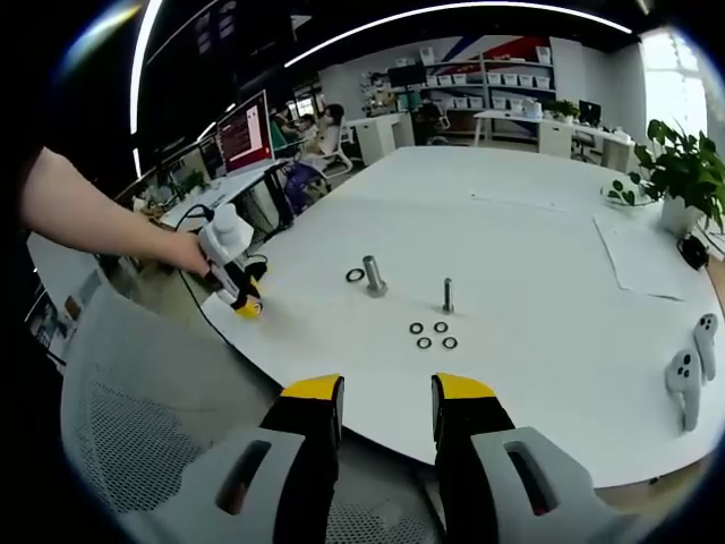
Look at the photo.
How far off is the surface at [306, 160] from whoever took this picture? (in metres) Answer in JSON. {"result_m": 2.198}
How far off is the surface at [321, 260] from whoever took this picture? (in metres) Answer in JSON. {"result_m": 0.492}
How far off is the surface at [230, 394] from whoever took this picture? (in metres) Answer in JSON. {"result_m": 0.283}
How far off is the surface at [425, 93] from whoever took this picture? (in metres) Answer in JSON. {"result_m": 4.337}
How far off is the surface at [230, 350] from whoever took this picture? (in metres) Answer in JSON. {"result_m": 0.352}
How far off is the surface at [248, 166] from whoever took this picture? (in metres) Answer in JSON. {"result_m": 0.675}
